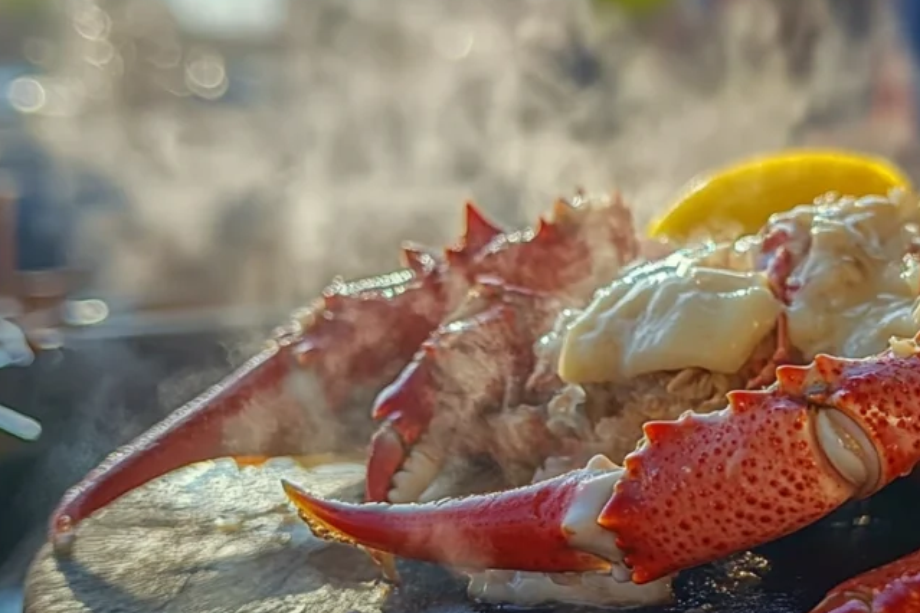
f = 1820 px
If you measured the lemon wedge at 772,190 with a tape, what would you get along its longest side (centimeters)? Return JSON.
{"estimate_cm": 7.0}
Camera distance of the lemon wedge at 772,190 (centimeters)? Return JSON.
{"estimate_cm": 51.2}
